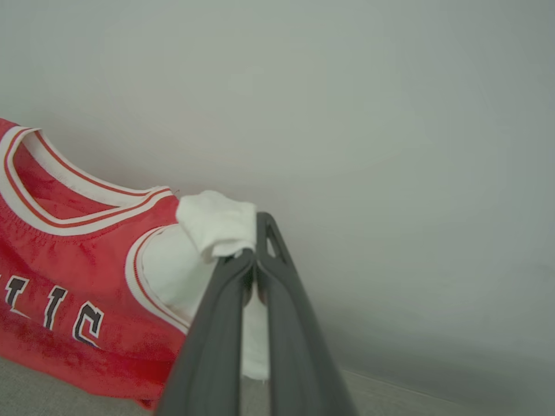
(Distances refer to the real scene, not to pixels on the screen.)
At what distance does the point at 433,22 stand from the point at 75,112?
345 millimetres

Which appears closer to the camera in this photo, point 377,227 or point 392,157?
point 392,157

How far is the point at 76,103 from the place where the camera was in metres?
0.285

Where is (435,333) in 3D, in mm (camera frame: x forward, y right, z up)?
(371, 199, -158)

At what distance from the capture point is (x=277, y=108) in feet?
0.816

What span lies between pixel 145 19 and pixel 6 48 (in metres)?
0.181

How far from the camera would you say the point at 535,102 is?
0.210 metres

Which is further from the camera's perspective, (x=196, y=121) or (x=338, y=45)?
(x=196, y=121)

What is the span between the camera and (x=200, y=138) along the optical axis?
283 mm

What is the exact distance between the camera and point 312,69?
0.734 feet

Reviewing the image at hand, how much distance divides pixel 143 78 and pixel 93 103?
0.248ft

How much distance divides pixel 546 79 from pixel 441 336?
0.305 metres

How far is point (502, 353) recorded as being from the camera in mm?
367

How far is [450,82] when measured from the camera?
0.213 metres

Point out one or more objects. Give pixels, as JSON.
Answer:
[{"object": "garment", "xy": [55, 242]}]

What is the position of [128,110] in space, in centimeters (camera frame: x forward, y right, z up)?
(27.8, -15.5, 10.2)

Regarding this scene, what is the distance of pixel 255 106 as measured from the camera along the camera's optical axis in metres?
0.250

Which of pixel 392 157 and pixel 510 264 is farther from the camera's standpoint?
pixel 510 264
